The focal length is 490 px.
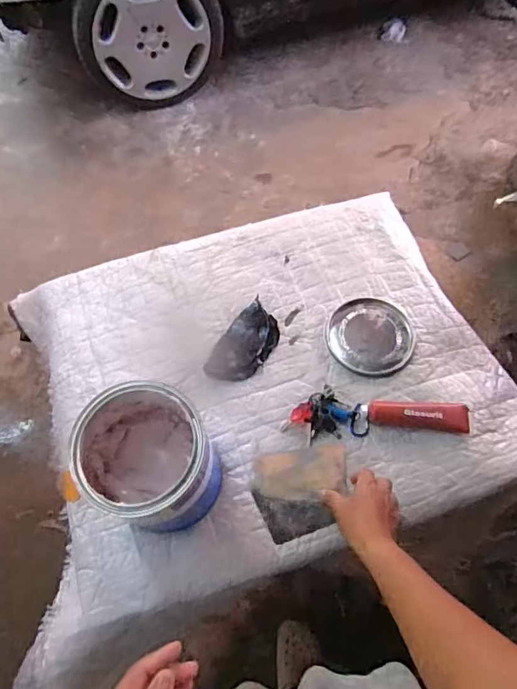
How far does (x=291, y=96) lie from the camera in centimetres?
235.2

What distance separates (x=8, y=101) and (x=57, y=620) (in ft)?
8.01

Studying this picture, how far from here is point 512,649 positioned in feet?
1.33

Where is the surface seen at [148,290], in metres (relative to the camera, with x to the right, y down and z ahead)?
(-0.209, -0.101, 0.921)

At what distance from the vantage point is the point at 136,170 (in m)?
2.17

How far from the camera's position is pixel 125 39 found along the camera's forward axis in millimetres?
2035

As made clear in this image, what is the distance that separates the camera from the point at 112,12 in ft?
6.46

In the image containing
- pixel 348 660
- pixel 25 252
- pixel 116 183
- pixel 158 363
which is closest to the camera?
pixel 158 363

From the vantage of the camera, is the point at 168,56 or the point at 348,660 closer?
the point at 348,660

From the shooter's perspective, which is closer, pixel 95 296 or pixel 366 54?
pixel 95 296

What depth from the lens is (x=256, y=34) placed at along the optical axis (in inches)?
92.85

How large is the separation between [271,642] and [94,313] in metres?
1.04

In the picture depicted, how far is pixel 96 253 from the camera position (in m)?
1.97

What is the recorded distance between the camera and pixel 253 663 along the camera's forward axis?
133.0 centimetres

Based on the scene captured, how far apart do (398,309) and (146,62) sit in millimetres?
1867

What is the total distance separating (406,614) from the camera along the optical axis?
19.82 inches

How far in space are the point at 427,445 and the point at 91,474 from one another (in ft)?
1.66

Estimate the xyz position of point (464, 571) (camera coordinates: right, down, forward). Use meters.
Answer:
(0.600, 0.663, 1.447)

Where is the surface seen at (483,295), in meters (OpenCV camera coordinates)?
(0.826, -0.181, 1.828)

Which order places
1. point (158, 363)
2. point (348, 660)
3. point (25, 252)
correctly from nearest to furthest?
point (158, 363) → point (348, 660) → point (25, 252)

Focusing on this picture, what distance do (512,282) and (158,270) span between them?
4.713 feet

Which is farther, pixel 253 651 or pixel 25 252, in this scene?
pixel 25 252

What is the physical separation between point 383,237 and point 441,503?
1.651 ft
